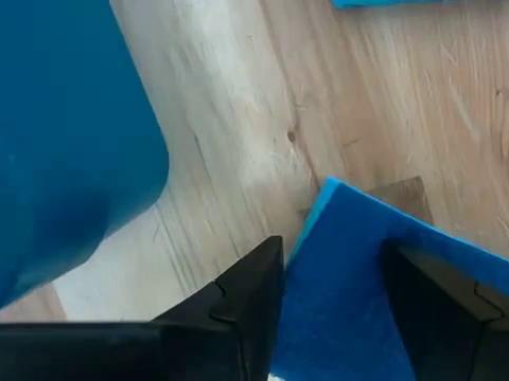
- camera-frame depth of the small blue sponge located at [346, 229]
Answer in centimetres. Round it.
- 10 cm
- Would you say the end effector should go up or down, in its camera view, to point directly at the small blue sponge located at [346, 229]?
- up
